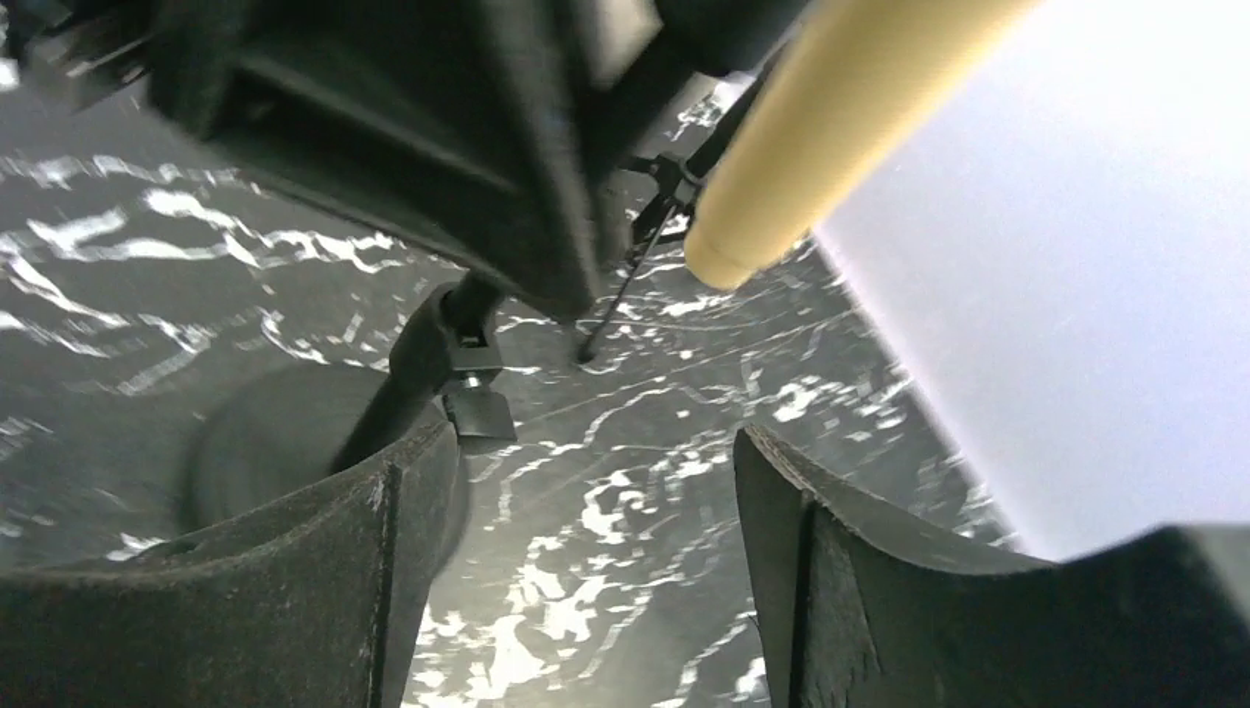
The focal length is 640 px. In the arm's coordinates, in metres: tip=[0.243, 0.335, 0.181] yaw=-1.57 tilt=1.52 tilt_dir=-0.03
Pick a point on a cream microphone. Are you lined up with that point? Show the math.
Cream microphone: pixel (883, 58)
Where the gripper would land if lowered vertically: (407, 614)
Error right in the picture ≈ 0.017 m
Error up in the picture ≈ 0.044 m
Picture right, in the arm's axes = (cos(yaw), sin(yaw)) = (cos(-1.57), sin(-1.57)) = (0.001, -1.000)
Picture up, in the arm's axes = (-sin(yaw), cos(yaw)) = (1.000, 0.001)
Move = error right × picture right + error up × picture up = 0.017 × (0.001, -1.000) + 0.044 × (1.000, 0.001) = (0.044, -0.017) m
Target = tip + move = (0.243, 0.335) + (0.044, -0.017) = (0.287, 0.318) m
Length of the move = √(0.044² + (-0.017)²) = 0.047 m
Lined up (within 0.02 m)? 0.047 ≥ 0.02, so no
